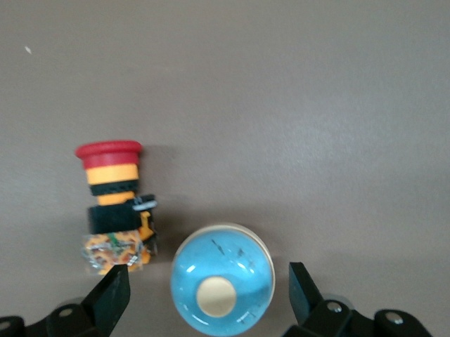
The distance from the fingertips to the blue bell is 0.9 inches.
